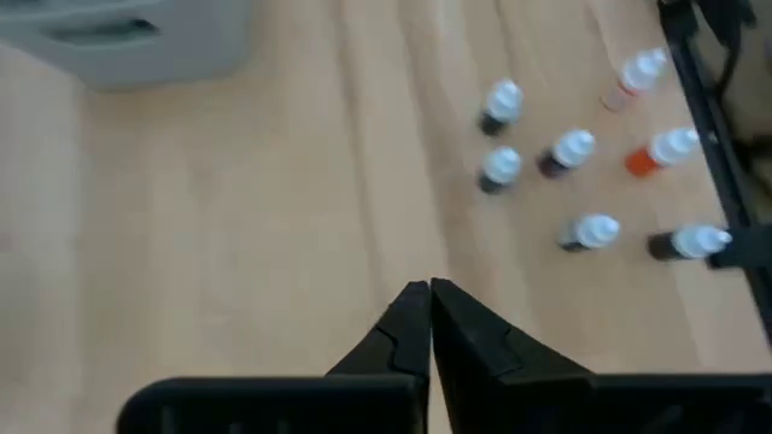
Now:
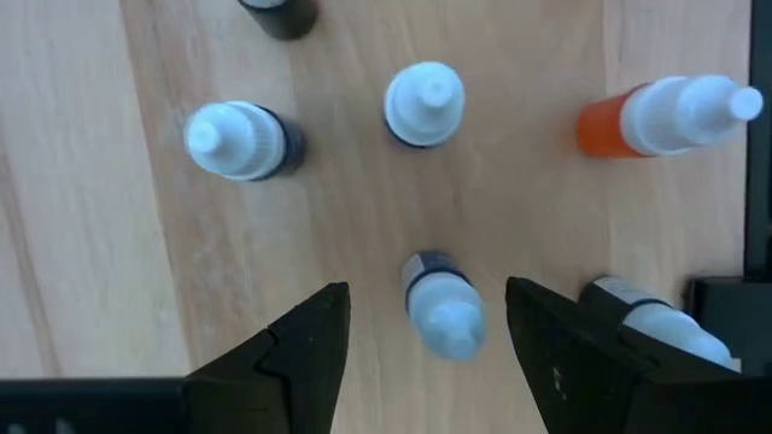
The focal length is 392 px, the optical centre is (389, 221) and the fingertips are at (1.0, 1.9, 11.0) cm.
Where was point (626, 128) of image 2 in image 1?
[652, 153]
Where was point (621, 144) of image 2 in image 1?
[651, 161]
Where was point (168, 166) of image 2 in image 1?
[443, 191]
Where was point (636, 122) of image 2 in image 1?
[656, 149]
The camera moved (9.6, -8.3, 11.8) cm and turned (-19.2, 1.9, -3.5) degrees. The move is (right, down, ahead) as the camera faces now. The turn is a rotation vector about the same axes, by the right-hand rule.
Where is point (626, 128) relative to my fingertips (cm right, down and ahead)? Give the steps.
Same point in image 1: (652, 153)
Lens distortion: small
Corrected for the turn = (652, 153) rotated by (19.2, -1.9, 3.5) degrees = (671, 26)
Disparity in y = 26 - 128 = -102 px
Pixels from centre = 26 - 221 = -195 px
Depth = (focal length * move down - pixels from centre * move ahead) / disparity = (392 * (-8.3) - (-195) * 11.8) / (-102) = (-3253.6 - (-2301)) / (-102) = -952.6 / (-102) = 9.3 cm
Right of the camera = (x - centre x) * depth / focal length = (626 - 389) * 9.3 / 392 = 5.6 cm
Down from the camera = (y - centre y) * depth / focal length = (128 - 221) * 9.3 / 392 = -2.2 cm
From the fingertips = (right, down, depth) - fingertips = (5.6, -2.2, 9.3) - (1.0, 1.9, 11.0) = (4.6, -4.1, -1.7) cm
Would the fingertips close on that exact spot? no
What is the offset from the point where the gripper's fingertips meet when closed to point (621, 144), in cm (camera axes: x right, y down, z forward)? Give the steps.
Same point in image 1: (651, 161)
Lens distortion: small
Corrected for the turn = (651, 161) rotated by (19.2, -1.9, 3.5) degrees = (667, 35)
Disparity in y = 35 - 144 = -109 px
Pixels from centre = 35 - 221 = -186 px
Depth = (focal length * move down - pixels from centre * move ahead) / disparity = (392 * (-8.3) - (-186) * 11.8) / (-109) = (-3253.6 - (-2194.8)) / (-109) = -1058.8 / (-109) = 9.7 cm
Right of the camera = (x - centre x) * depth / focal length = (621 - 389) * 9.7 / 392 = 5.7 cm
Down from the camera = (y - centre y) * depth / focal length = (144 - 221) * 9.7 / 392 = -1.9 cm
From the fingertips = (right, down, depth) - fingertips = (5.7, -1.9, 9.7) - (1.0, 1.9, 11.0) = (4.7, -3.8, -1.3) cm
Would the fingertips close on that exact spot? no
